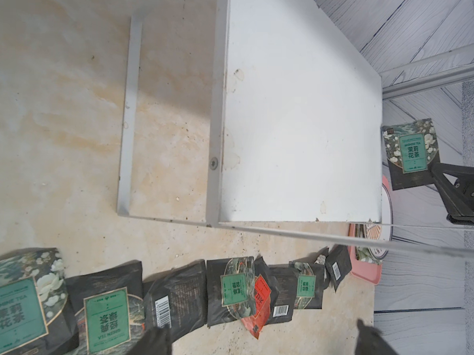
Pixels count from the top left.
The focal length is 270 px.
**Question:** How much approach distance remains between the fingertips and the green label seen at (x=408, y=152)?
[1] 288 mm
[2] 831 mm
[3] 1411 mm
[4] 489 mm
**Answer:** 1

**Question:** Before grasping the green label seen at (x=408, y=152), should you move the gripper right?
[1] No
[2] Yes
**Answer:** 2

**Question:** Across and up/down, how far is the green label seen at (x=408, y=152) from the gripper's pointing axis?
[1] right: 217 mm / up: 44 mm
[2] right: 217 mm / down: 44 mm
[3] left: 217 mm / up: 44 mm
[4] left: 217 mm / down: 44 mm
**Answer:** 2

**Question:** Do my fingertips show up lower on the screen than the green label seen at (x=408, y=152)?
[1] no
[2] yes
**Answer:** 2

